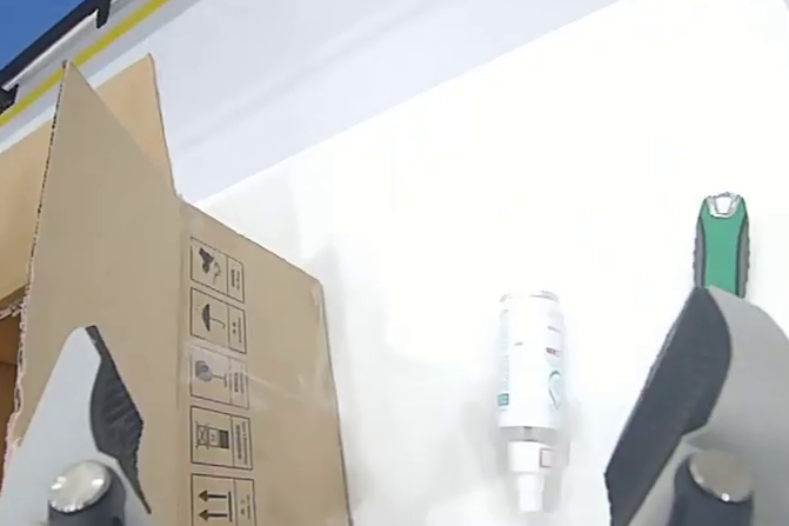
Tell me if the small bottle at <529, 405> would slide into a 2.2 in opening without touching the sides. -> Yes.
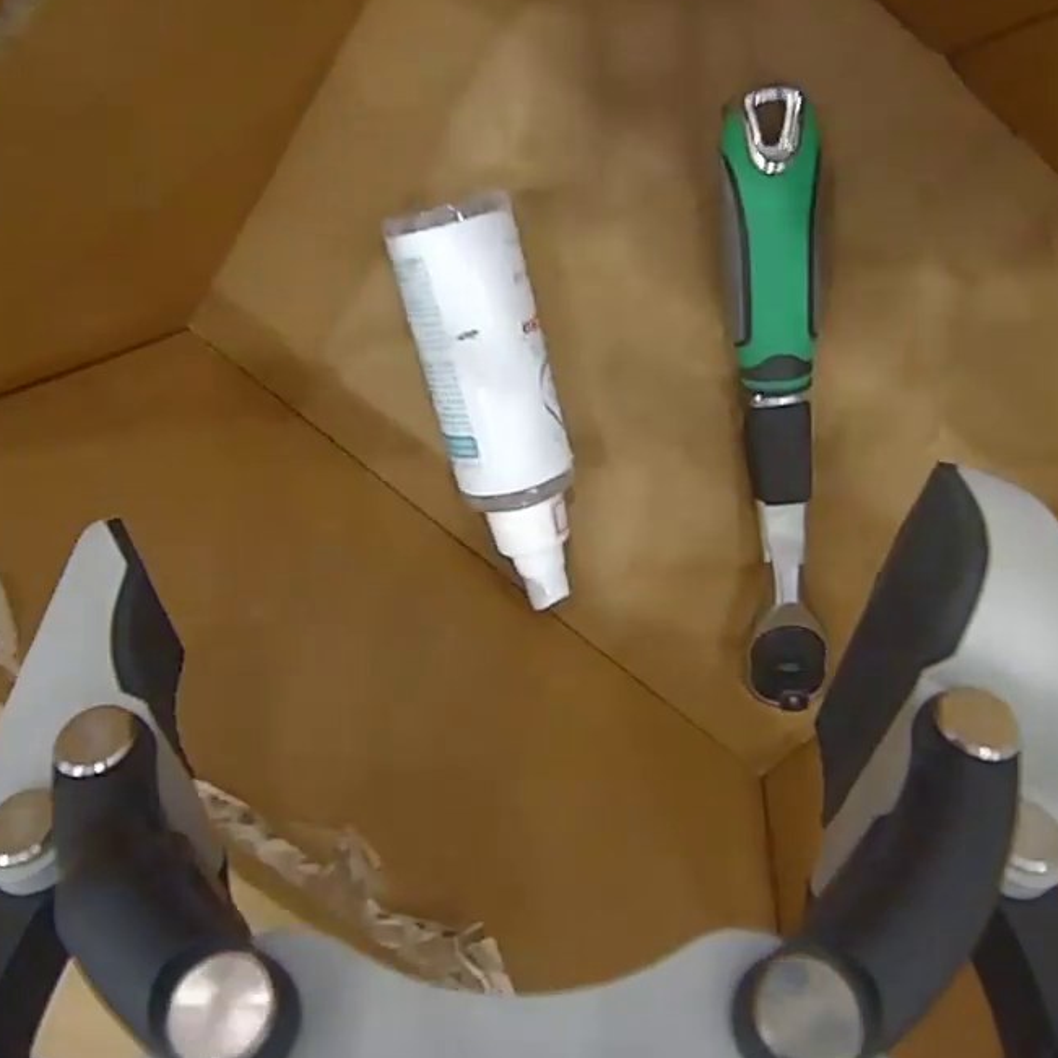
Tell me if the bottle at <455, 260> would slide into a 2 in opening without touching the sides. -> Yes.
